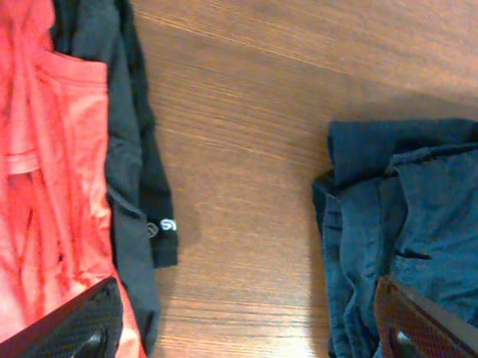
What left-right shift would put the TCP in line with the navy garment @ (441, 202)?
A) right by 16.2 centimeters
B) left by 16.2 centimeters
A)
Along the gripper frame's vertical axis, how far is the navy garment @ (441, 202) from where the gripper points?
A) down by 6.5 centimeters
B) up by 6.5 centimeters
A)
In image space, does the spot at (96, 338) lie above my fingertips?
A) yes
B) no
B)
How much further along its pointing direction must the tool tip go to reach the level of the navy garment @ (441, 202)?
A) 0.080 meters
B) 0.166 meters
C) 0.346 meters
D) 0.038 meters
B)
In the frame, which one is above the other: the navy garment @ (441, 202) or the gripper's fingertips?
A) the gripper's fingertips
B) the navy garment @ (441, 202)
B)
